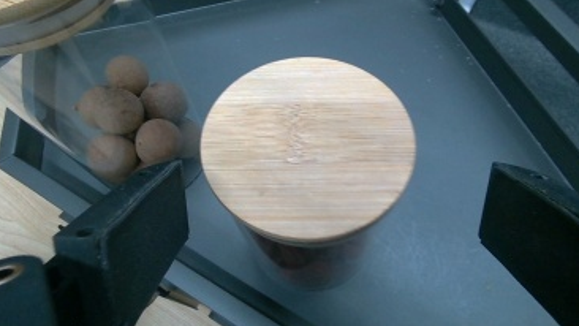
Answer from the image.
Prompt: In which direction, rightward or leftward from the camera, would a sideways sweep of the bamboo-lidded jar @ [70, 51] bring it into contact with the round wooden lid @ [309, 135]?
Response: rightward

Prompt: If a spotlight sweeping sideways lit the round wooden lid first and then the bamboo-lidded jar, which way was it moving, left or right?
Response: left

